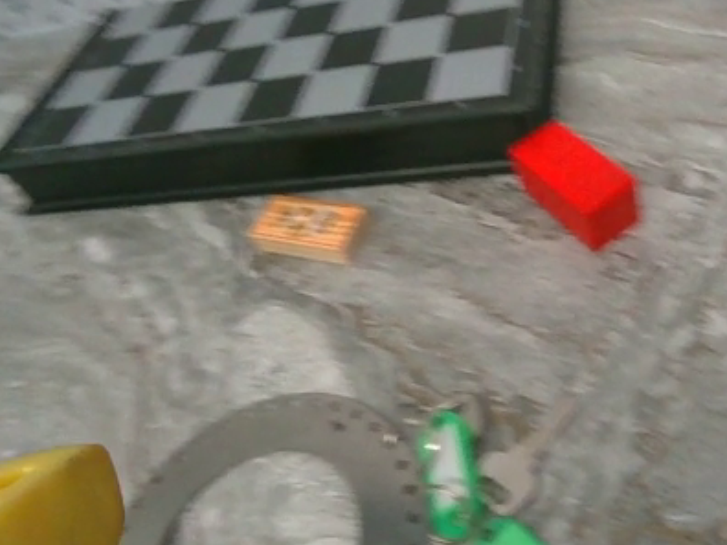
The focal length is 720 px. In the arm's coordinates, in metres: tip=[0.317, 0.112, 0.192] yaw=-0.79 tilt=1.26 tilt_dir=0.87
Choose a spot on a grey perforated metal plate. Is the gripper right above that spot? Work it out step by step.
Grey perforated metal plate: pixel (329, 428)
Going straight down, the gripper lands: below the image
Error right in the image ≈ -0.107 m
Error up in the image ≈ 0.111 m
Image right, in the arm's axes = (cos(yaw), sin(yaw)) = (cos(-0.79), sin(-0.79)) = (0.704, -0.710)
Image up, in the arm's axes = (-sin(yaw), cos(yaw)) = (0.710, 0.704)
Move = error right · image right + error up · image up = -0.107 · (0.704, -0.710) + 0.111 · (0.710, 0.704) = (0.003, 0.154) m
Goal = tip + move = (0.317, 0.112) + (0.003, 0.154) = (0.320, 0.266) m
Length of the move = √(0.003² + 0.154²) = 0.154 m
Lined up (within 0.02 m)? 0.154 ≥ 0.02, so no
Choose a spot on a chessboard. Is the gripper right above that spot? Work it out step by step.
Chessboard: pixel (399, 70)
Going straight down, the gripper lands: below the image
Error right in the image ≈ -0.070 m
Error up in the image ≈ 0.299 m
Image right, in the arm's axes = (cos(yaw), sin(yaw)) = (cos(-0.79), sin(-0.79)) = (0.704, -0.710)
Image up, in the arm's axes = (-sin(yaw), cos(yaw)) = (0.710, 0.704)
Move = error right · image right + error up · image up = -0.070 · (0.704, -0.710) + 0.299 · (0.710, 0.704) = (0.163, 0.260) m
Goal = tip + move = (0.317, 0.112) + (0.163, 0.260) = (0.480, 0.372) m
Length of the move = √(0.163² + 0.260²) = 0.307 m
Lined up (within 0.02 m)? 0.307 ≥ 0.02, so no
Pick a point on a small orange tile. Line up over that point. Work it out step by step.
Small orange tile: pixel (298, 226)
Going straight down, the gripper lands: below the image
Error right in the image ≈ -0.132 m
Error up in the image ≈ 0.221 m
Image right, in the arm's axes = (cos(yaw), sin(yaw)) = (cos(-0.79), sin(-0.79)) = (0.704, -0.710)
Image up, in the arm's axes = (-sin(yaw), cos(yaw)) = (0.710, 0.704)
Move = error right · image right + error up · image up = -0.132 · (0.704, -0.710) + 0.221 · (0.710, 0.704) = (0.064, 0.249) m
Goal = tip + move = (0.317, 0.112) + (0.064, 0.249) = (0.381, 0.361) m
Length of the move = √(0.064² + 0.249²) = 0.257 m
Lined up before the move (within 0.02 m)? 0.257 ≥ 0.02, so no
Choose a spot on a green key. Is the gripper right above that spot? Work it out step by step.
Green key: pixel (448, 437)
Going straight down, the gripper lands: below the image
Error right in the image ≈ -0.052 m
Error up in the image ≈ 0.097 m
Image right, in the arm's axes = (cos(yaw), sin(yaw)) = (cos(-0.79), sin(-0.79)) = (0.704, -0.710)
Image up, in the arm's axes = (-sin(yaw), cos(yaw)) = (0.710, 0.704)
Move = error right · image right + error up · image up = -0.052 · (0.704, -0.710) + 0.097 · (0.710, 0.704) = (0.032, 0.105) m
Goal = tip + move = (0.317, 0.112) + (0.032, 0.105) = (0.349, 0.217) m
Length of the move = √(0.032² + 0.105²) = 0.110 m
Lined up (within 0.02 m)? 0.110 ≥ 0.02, so no
